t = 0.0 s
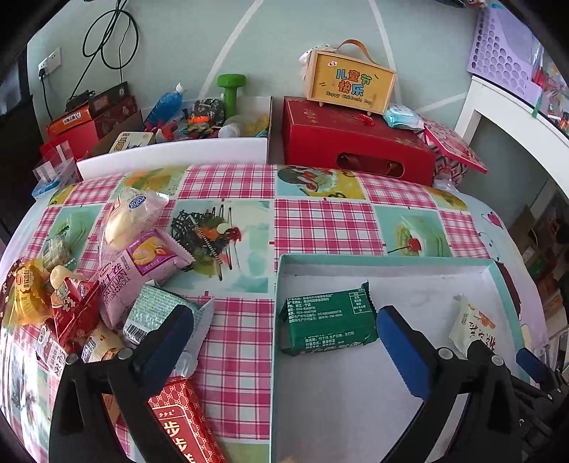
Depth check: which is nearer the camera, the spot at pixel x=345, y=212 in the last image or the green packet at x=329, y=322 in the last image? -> green packet at x=329, y=322 in the last image
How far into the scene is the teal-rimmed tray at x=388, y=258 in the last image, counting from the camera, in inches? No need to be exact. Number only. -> 8
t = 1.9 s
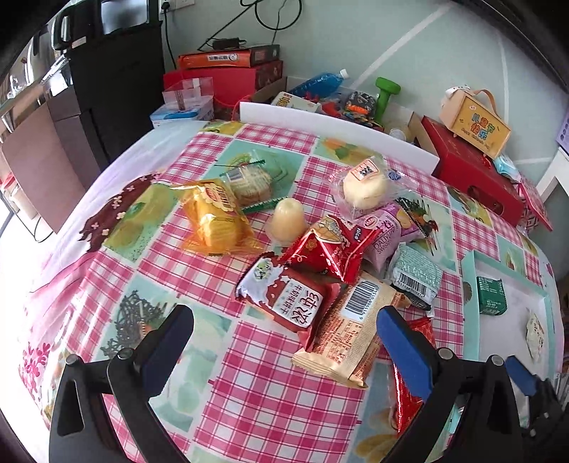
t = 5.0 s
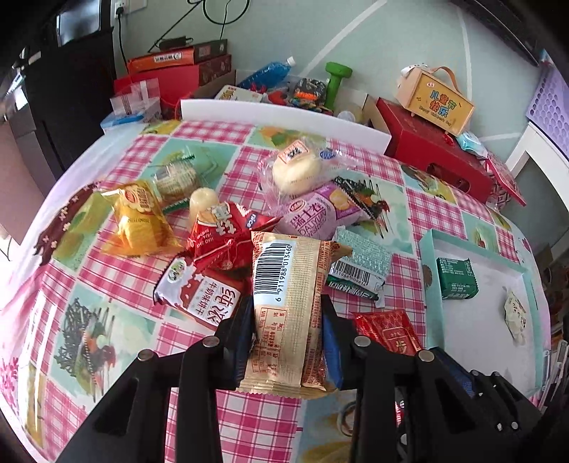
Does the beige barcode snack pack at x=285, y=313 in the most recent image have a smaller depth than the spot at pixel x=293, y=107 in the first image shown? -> Yep.
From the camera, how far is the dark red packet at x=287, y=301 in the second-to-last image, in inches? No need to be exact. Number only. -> 7
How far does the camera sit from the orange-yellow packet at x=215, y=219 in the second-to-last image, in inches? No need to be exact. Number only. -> 7
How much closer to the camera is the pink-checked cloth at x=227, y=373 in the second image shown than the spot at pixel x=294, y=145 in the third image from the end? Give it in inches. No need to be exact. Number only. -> 8
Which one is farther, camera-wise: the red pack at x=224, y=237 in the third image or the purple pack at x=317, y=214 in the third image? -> purple pack
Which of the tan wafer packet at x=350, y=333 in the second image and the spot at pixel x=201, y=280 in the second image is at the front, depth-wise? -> tan wafer packet at x=350, y=333 in the second image
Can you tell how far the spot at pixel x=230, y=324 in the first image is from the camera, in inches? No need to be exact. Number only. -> 7
